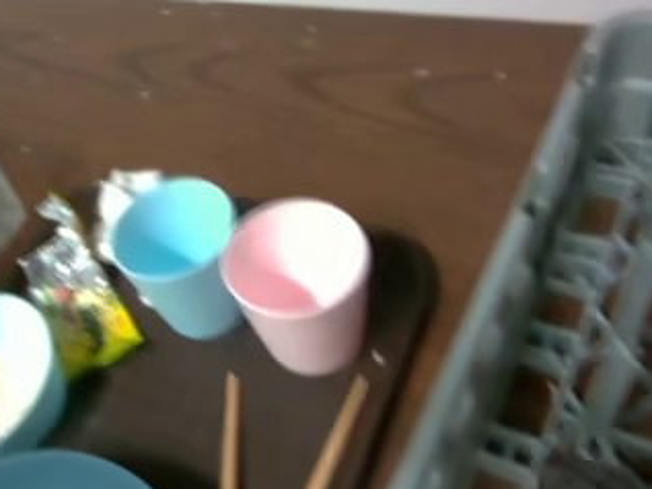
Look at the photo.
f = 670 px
Question: Out of point x=95, y=25 and point x=410, y=85, which one is the farther away?
1: point x=95, y=25
2: point x=410, y=85
Answer: 1

Question: Find the distance between point x=145, y=340 and the camera.
1: 21.6 centimetres
2: 43.0 centimetres
3: 10.9 centimetres
4: 85.3 centimetres
Answer: 2

Question: Looking at this photo, what's the depth of point x=196, y=251?
1: 12.9 centimetres
2: 7.2 centimetres
3: 41.6 centimetres
4: 23.2 centimetres
Answer: 3

Question: how far between point x=521, y=11 and point x=387, y=430
1: 37.5 centimetres
2: 23.2 centimetres
Answer: 1

Question: Please compute the straight-line distance between point x=145, y=340 and point x=95, y=25.
1: 72.0 centimetres
2: 42.8 centimetres
Answer: 2

Question: Please compute the straight-line distance between point x=410, y=85 and point x=397, y=237.
1: 15.7 centimetres
2: 25.4 centimetres
Answer: 1

Question: How far back from the lens is point x=521, y=11?
1: 33.7 centimetres
2: 58.0 centimetres
3: 171.6 centimetres
4: 99.8 centimetres
Answer: 2

